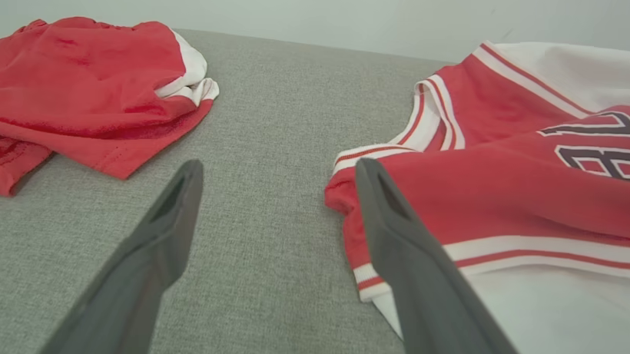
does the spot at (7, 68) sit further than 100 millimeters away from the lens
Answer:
Yes.
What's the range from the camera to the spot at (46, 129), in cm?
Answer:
About 21.8 centimeters.
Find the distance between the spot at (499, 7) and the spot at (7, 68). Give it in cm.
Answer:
About 63.8 centimeters.
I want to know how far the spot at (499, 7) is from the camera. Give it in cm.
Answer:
About 58.1 centimeters.
